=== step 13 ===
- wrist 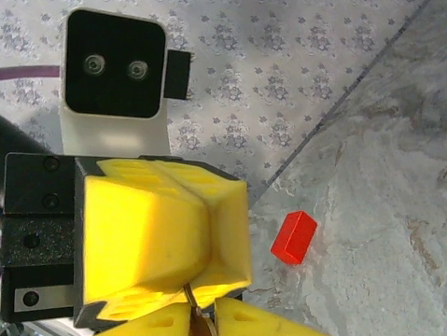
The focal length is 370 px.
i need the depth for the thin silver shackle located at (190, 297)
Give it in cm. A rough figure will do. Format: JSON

{"result_cm": 8}

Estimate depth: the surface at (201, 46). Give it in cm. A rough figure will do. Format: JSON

{"result_cm": 62}

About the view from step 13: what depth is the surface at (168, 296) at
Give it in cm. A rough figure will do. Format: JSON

{"result_cm": 8}

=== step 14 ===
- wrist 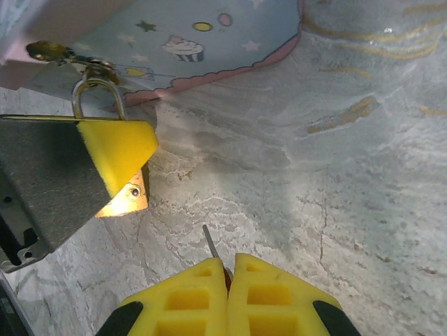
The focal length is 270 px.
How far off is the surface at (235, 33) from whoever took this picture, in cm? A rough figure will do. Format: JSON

{"result_cm": 10}

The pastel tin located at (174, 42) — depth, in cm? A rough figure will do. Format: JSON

{"result_cm": 11}

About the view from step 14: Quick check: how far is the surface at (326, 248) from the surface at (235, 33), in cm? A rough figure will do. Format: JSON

{"result_cm": 8}

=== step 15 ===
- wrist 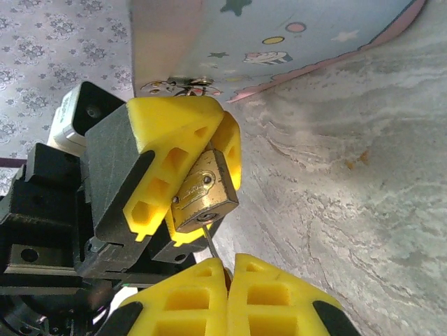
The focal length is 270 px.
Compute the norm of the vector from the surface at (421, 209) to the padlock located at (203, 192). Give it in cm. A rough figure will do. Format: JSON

{"result_cm": 6}

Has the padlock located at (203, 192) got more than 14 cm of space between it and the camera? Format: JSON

{"result": false}

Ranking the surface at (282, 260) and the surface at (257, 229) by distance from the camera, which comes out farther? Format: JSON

{"result": "surface at (257, 229)"}

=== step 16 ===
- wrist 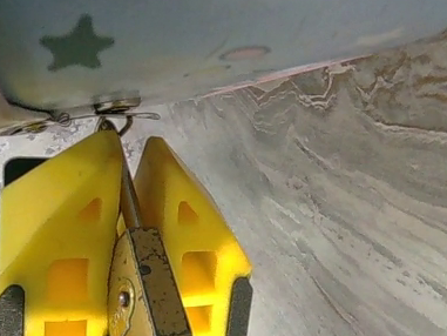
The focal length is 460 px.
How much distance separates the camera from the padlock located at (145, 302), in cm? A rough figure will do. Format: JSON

{"result_cm": 8}

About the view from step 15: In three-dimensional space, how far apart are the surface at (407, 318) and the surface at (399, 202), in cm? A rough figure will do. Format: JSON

{"result_cm": 4}

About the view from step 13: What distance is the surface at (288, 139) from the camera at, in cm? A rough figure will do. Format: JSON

{"result_cm": 68}

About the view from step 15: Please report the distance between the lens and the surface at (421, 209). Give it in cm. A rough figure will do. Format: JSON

{"result_cm": 8}

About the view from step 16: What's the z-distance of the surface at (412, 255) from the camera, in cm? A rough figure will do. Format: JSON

{"result_cm": 12}

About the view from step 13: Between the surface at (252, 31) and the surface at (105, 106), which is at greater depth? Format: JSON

{"result": "surface at (252, 31)"}

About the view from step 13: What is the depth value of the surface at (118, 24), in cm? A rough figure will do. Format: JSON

{"result_cm": 13}

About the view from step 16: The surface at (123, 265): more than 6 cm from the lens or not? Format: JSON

{"result": true}

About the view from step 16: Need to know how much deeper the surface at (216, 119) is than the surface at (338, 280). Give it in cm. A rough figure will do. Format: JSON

{"result_cm": 9}

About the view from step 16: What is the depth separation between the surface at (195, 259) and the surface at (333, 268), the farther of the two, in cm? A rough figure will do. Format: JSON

{"result_cm": 5}

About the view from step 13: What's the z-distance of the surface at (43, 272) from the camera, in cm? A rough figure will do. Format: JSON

{"result_cm": 13}

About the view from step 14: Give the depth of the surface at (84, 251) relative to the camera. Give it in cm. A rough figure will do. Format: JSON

{"result_cm": 21}

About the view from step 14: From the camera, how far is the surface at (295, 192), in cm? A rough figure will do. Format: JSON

{"result_cm": 10}

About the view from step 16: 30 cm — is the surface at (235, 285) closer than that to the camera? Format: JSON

{"result": true}

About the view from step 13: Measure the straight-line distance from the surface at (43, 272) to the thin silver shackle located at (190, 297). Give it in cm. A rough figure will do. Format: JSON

{"result_cm": 7}

